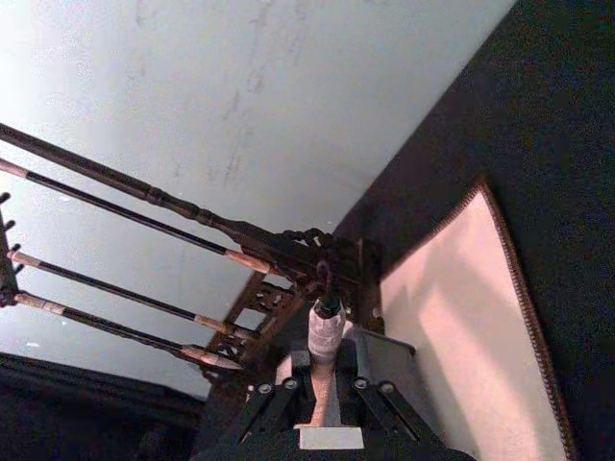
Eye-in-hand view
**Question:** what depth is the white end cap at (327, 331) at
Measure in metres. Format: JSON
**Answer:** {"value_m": 0.14}

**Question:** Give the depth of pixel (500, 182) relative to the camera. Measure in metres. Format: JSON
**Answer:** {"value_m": 0.24}

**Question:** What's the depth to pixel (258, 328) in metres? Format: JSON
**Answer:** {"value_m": 0.42}

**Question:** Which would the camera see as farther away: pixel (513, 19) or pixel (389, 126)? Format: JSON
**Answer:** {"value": "pixel (389, 126)"}

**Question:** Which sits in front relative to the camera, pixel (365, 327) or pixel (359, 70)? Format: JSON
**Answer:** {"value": "pixel (365, 327)"}

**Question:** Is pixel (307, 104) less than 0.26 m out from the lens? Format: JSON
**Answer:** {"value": false}

